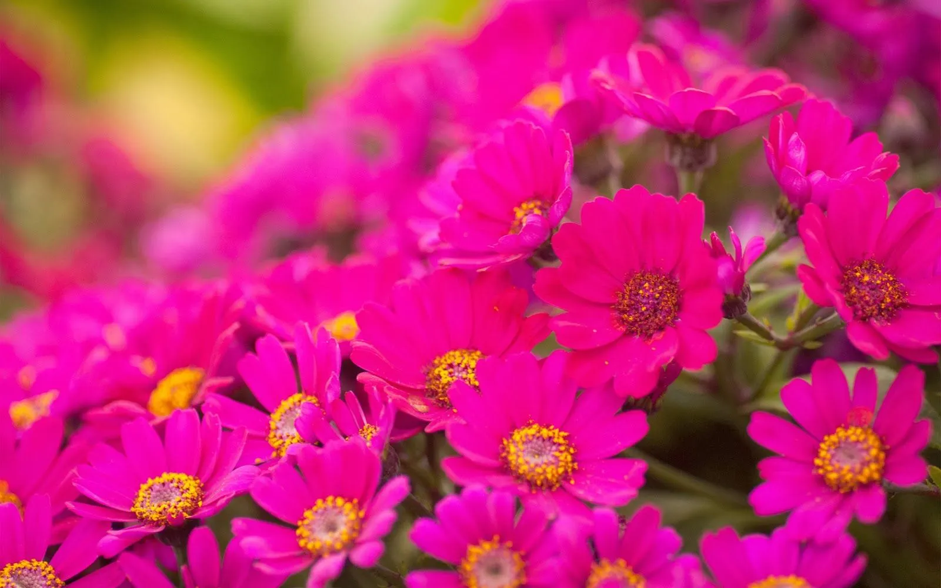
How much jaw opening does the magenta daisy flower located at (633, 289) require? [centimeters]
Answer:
4.1
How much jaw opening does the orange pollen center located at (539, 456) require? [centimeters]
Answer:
1.5
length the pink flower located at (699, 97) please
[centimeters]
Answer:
4.2
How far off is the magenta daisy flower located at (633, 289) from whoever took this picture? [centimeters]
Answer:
23.3
